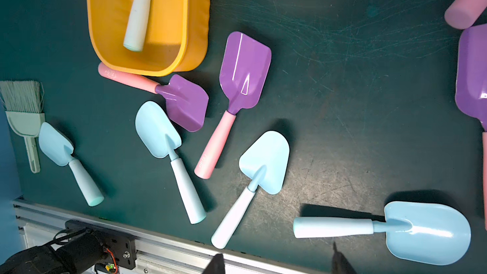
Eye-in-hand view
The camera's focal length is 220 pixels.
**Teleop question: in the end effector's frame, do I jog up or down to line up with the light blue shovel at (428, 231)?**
down

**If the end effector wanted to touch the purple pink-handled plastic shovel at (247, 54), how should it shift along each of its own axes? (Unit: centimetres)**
3.6cm to the left; 5.6cm up; 24.9cm forward

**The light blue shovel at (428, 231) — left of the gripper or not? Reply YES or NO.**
NO

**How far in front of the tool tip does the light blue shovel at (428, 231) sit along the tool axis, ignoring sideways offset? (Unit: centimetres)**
13.4cm

